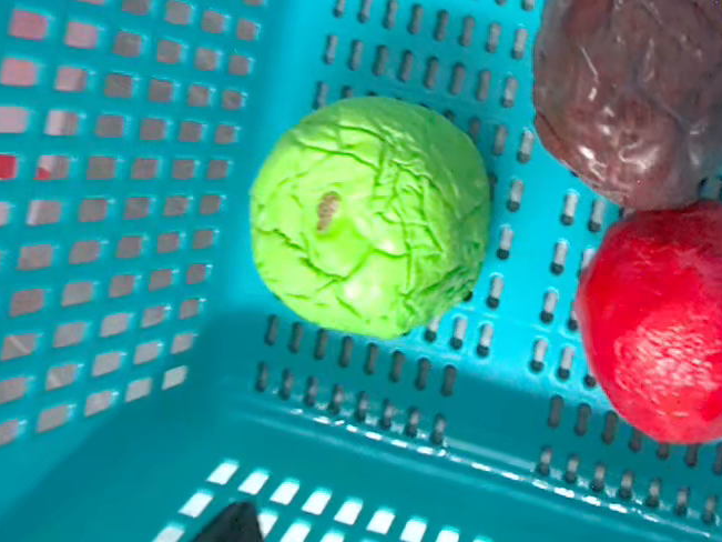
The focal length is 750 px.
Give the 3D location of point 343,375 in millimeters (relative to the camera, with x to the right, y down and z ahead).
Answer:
(-2, 31, 272)

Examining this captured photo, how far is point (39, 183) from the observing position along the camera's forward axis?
0.21 m

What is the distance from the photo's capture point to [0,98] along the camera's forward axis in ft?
0.64

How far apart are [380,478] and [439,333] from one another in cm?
4.6

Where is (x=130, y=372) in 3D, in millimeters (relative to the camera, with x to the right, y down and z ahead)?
(-63, 25, 258)

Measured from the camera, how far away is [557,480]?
250 mm

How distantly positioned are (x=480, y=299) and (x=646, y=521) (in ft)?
0.28

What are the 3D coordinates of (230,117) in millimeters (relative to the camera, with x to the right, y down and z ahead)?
(-39, -48, 256)

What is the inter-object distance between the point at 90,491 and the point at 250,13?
13.7 cm

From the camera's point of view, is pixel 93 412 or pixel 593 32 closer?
pixel 593 32

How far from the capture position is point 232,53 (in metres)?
0.25

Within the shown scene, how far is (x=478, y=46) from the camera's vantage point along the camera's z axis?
0.24 meters

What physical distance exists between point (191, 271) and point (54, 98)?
0.248ft

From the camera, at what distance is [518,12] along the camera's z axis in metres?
0.23

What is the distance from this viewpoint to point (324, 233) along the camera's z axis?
203 mm

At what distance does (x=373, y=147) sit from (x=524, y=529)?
4.87 inches

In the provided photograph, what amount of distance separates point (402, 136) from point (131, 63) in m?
0.08

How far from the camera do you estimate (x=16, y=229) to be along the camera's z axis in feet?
0.69

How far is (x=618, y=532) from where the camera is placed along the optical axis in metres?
0.24
